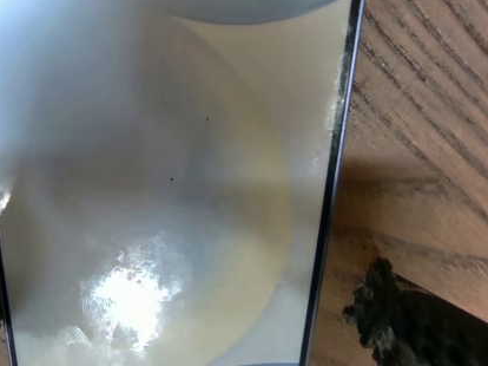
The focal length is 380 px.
The gap from the gripper tips to the phone at pixel (160, 51) is around 0.058 meters.
